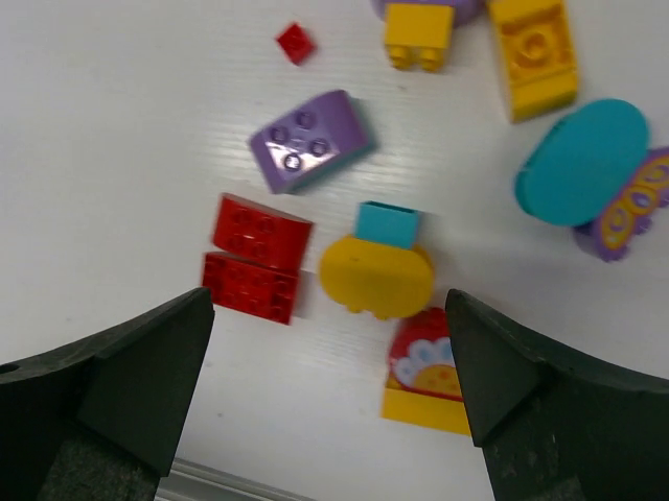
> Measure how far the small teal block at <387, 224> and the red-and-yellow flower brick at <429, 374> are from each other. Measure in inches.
About 3.3 in apart.
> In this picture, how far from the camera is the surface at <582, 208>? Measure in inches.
I'd say 7.6 in.
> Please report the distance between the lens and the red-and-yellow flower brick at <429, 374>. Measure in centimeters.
It's roughly 22.3 cm from the lens.
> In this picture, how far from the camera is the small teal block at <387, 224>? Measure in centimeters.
Roughly 21.5 cm.
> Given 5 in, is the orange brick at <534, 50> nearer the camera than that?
no
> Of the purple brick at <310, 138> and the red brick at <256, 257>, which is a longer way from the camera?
The red brick.
